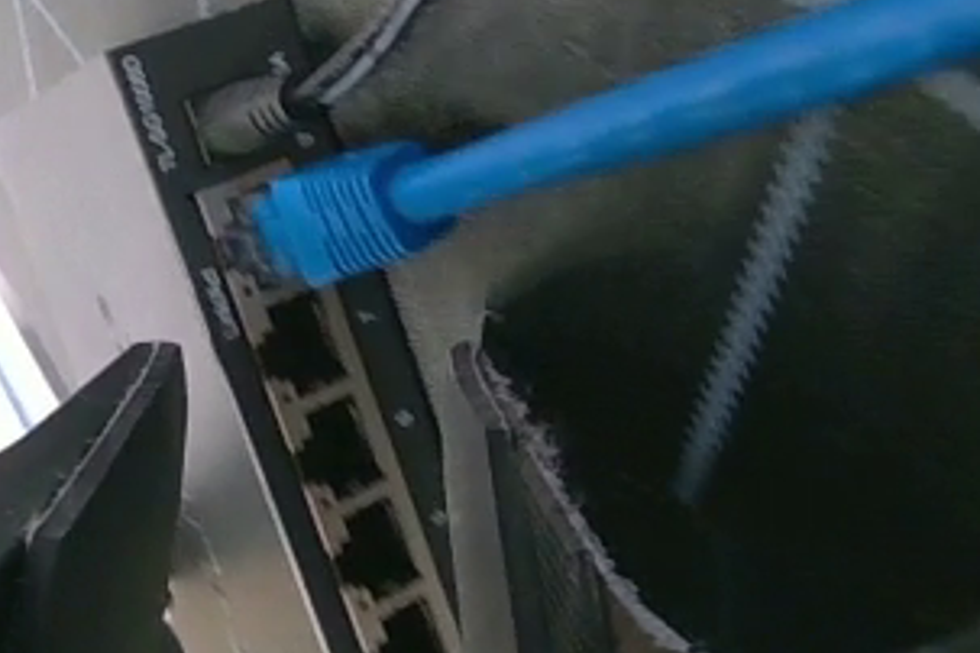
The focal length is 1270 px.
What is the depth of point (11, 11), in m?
0.302
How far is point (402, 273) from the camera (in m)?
0.160
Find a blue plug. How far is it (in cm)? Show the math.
Location: (347, 218)
Endpoints: (320, 165), (357, 276)
Size in pixels = sqrt((357 - 320)^2 + (276 - 165)^2) = 117 px
Actual size ≈ 1.2 cm
Depth = focal length * actual size / size in pixels = 1270 * 1.2 / 117 = 13.0 cm
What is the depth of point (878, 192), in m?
0.087
